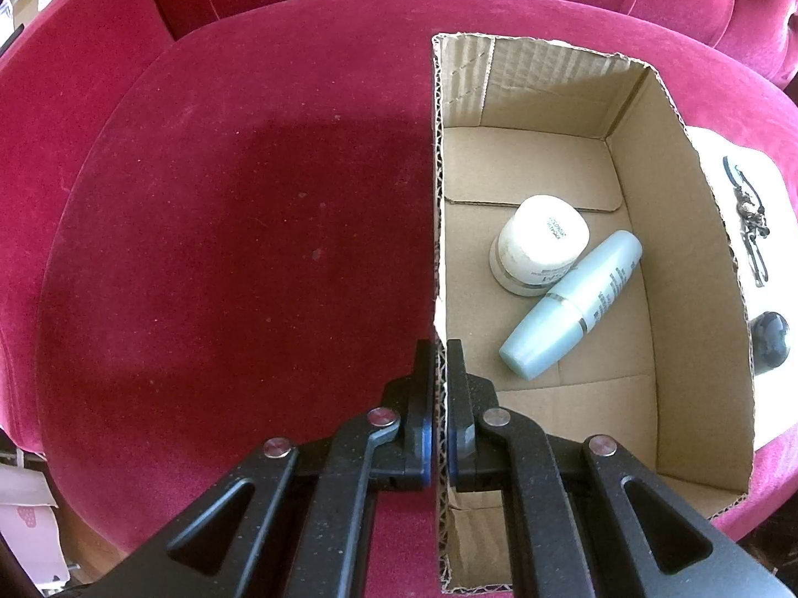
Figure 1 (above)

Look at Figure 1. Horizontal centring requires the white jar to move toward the left.
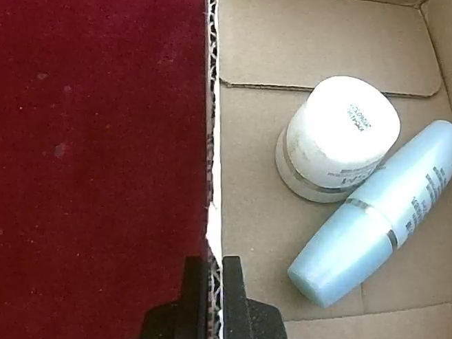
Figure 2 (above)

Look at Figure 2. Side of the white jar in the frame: right.
